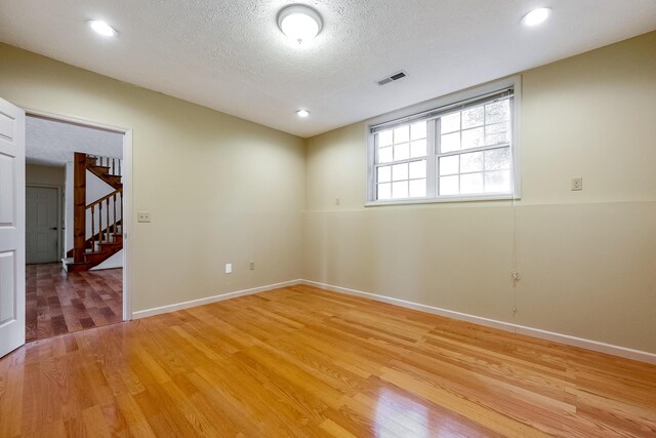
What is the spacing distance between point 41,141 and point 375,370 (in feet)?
23.9

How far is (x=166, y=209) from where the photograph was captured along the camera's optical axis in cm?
324

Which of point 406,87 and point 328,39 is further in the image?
point 406,87

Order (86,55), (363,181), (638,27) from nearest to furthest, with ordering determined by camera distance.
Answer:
(638,27), (86,55), (363,181)

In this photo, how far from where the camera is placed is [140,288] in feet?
9.96

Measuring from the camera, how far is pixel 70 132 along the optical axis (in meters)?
4.93

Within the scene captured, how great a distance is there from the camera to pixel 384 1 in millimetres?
1851

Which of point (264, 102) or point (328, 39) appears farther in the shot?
point (264, 102)

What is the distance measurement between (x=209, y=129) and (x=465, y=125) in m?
3.21

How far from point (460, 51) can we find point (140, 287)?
156 inches

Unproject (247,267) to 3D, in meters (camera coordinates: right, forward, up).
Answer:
(-1.19, 4.06, -0.71)

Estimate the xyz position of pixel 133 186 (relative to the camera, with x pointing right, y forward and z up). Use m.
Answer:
(-2.13, 3.01, 0.36)

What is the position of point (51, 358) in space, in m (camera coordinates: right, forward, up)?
(-2.16, 2.14, -1.09)

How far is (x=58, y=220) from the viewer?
25.2ft

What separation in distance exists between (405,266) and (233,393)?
244cm

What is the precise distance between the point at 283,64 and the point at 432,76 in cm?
149

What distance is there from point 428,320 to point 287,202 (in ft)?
9.15

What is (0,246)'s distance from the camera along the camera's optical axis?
83.7 inches

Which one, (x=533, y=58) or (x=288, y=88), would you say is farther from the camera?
(x=288, y=88)

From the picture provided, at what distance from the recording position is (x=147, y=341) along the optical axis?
8.09 feet

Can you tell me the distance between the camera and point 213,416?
4.94 ft

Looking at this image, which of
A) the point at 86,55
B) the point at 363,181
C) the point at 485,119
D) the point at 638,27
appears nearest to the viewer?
the point at 638,27

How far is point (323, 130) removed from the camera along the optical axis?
4516 millimetres
